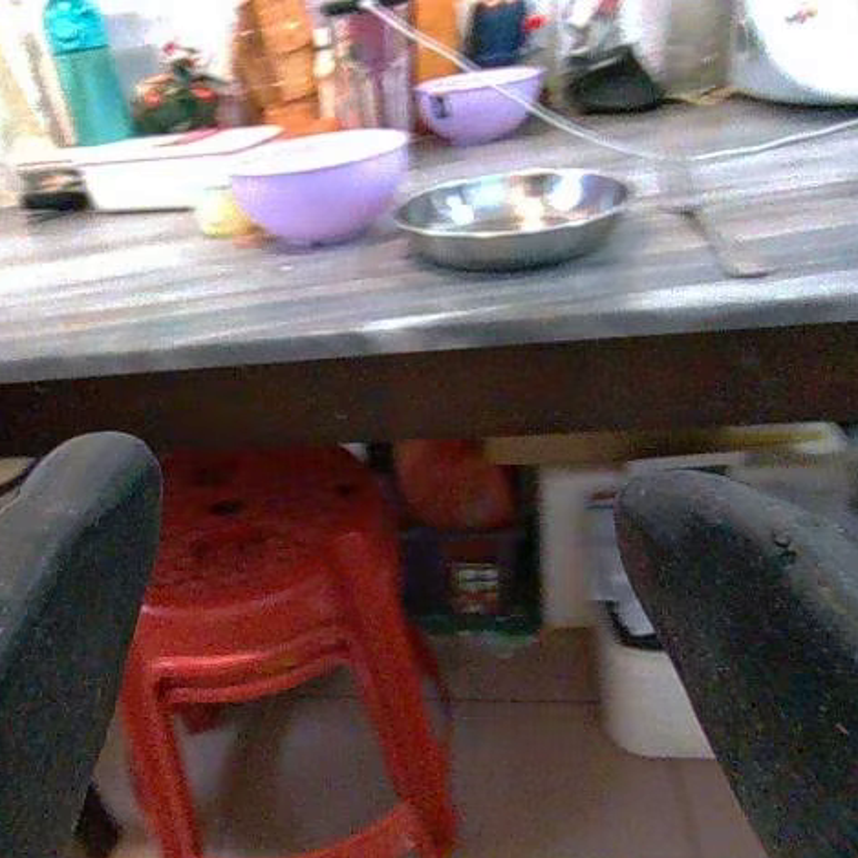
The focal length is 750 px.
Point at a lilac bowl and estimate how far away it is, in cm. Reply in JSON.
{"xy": [315, 191], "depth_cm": 51.0}
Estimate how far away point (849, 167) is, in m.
0.534
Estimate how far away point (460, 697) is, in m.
1.047
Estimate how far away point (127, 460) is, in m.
0.089
